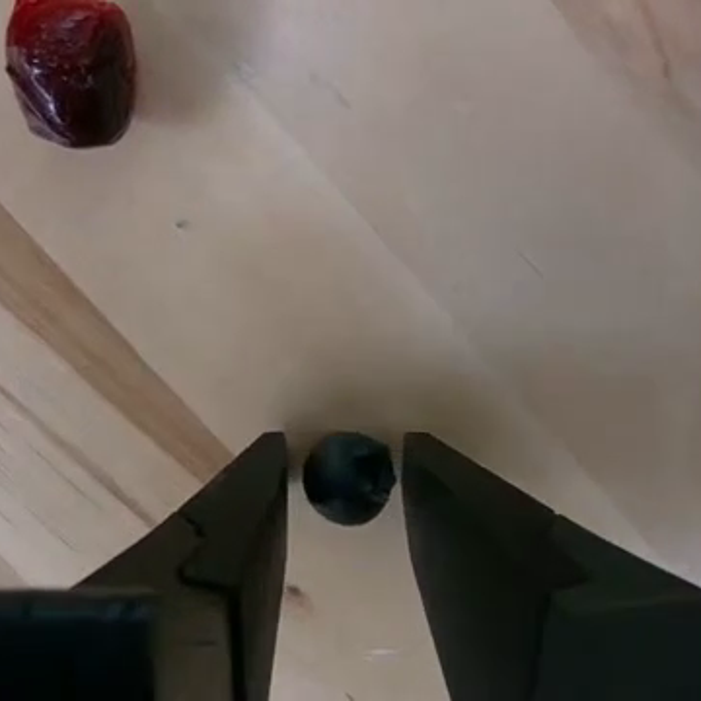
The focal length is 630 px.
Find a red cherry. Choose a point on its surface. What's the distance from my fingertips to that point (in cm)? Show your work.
Where the fingertips would meet: pixel (356, 466), depth ≈ 11.0 cm
Red cherry: pixel (71, 39), depth ≈ 8.8 cm
Forward = object depth − fingertip depth = 8.8 − 11.0 = -2.2 cm
Right of the fingertips ≈ -4.2 cm
Down from the fingertips ≈ -6.4 cm
Total distance = √(forward² + right² + down²) = √((-2.2)² + (-4.2)² + (-6.4)²) = 8.0 cm
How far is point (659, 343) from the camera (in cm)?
10.9
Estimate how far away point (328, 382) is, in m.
0.110
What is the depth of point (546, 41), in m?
0.103
